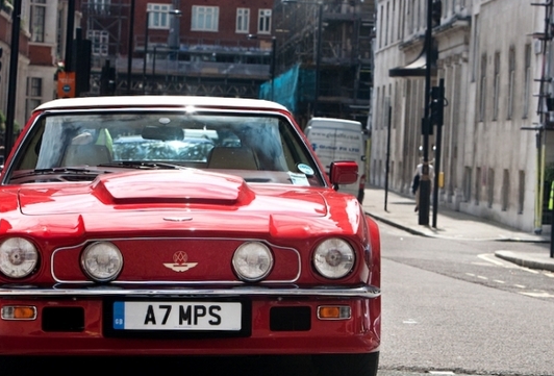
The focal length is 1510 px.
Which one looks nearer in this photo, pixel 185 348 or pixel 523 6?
pixel 185 348

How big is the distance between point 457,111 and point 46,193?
137ft

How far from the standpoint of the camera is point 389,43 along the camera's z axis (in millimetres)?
67584

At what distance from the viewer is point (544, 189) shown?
35.6 m

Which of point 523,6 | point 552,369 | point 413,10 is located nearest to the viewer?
point 552,369

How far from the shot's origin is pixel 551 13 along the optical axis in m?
36.4

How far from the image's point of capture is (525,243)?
108ft

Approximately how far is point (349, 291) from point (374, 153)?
63221 mm

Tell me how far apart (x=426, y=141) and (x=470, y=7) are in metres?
10.6

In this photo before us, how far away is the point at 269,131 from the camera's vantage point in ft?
29.7

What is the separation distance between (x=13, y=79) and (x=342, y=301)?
49.6 ft

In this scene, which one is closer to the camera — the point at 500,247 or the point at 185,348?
the point at 185,348

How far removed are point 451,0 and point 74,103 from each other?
143 feet

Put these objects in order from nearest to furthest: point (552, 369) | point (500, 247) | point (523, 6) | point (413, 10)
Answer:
point (552, 369)
point (500, 247)
point (523, 6)
point (413, 10)

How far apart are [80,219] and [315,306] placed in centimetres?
121

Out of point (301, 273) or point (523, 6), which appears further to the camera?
point (523, 6)

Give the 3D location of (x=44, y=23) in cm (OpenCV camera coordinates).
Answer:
(-969, -685, 6268)

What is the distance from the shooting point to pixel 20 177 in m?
8.64

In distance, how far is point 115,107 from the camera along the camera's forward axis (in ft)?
29.5

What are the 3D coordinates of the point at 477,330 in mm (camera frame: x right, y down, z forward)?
(1514, 1078, 11382)

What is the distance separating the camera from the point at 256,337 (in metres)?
7.14

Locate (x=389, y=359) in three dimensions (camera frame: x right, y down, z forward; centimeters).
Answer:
(69, 105, 917)

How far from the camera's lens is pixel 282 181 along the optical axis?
869cm
